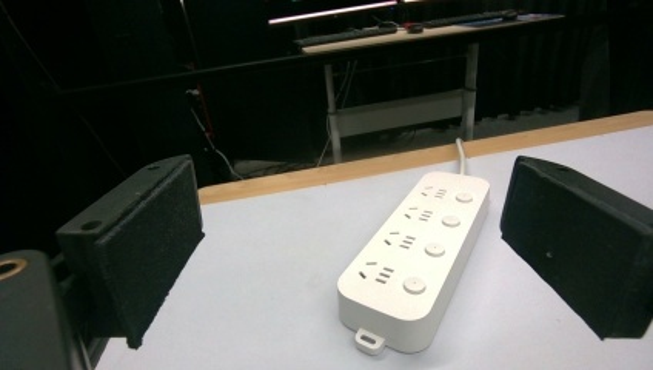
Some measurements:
I'm curious how wide the power strip is.

7.5 cm.

Depth of the power strip from the viewer?

25.7 cm.

